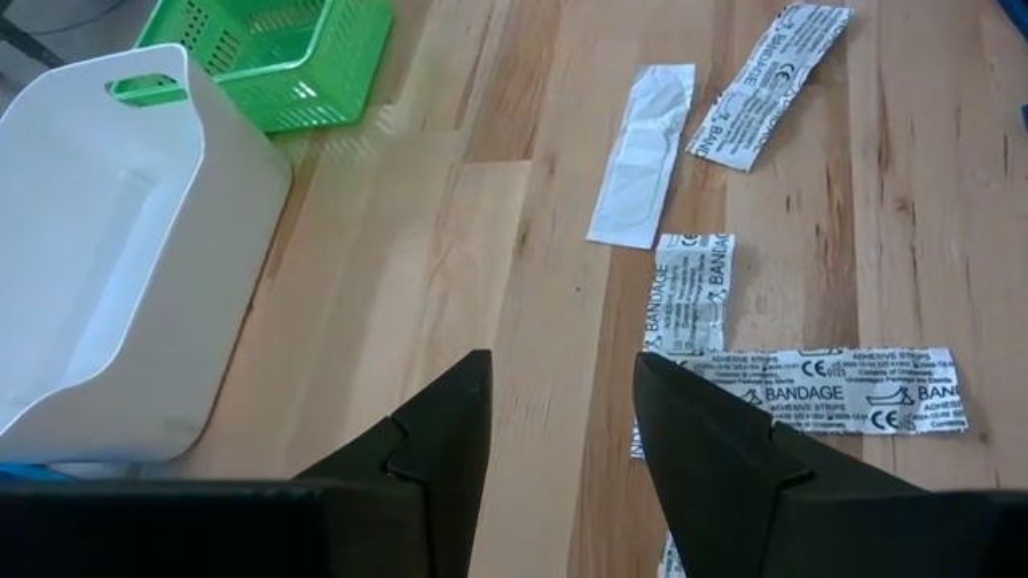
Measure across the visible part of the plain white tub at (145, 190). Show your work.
True span ~ 20.2 cm
Edge pixels: (145, 48), (145, 459)
Span in the image = 459 - 48 = 411 px
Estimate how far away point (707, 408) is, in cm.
7.8
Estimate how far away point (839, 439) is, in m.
0.166
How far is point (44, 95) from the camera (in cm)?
28.9
